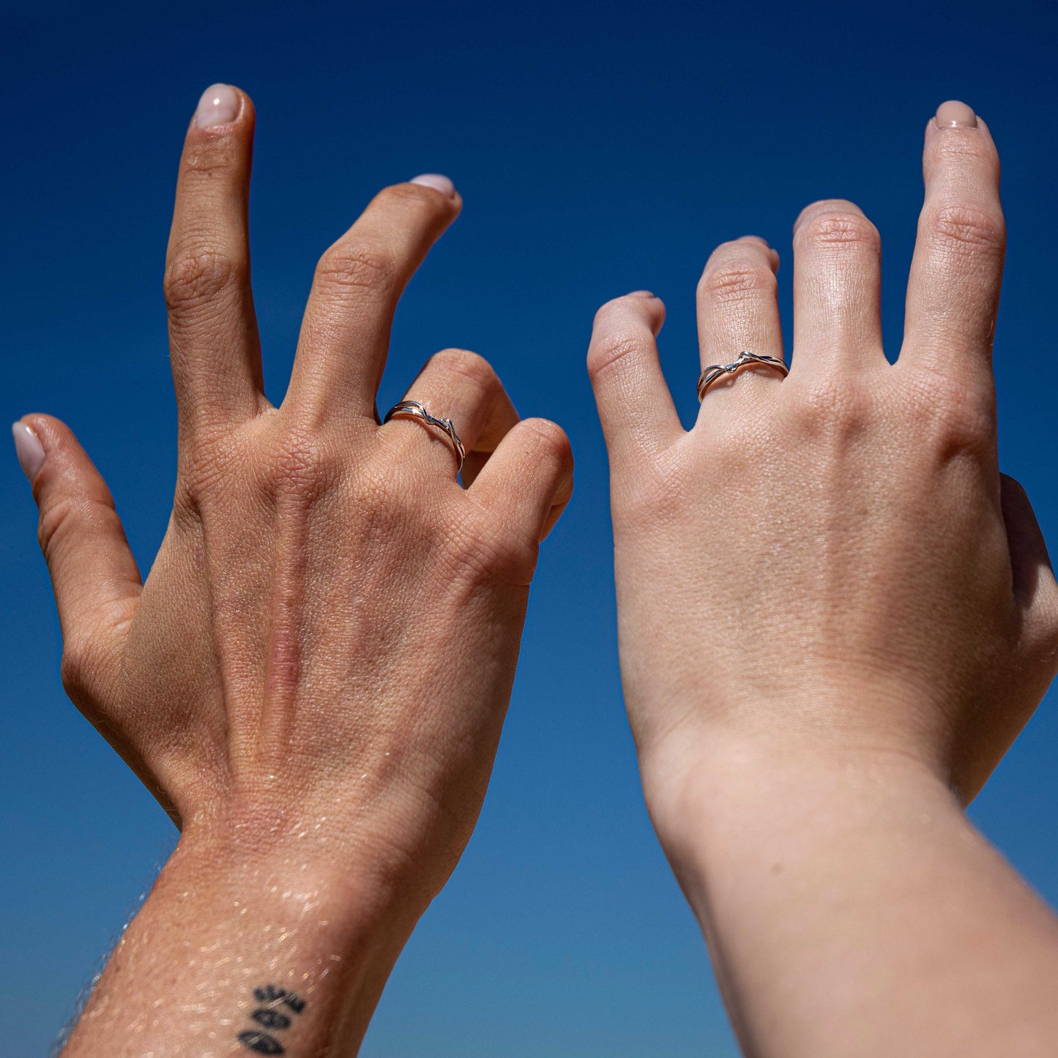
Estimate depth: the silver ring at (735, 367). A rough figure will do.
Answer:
approximately 33 centimetres
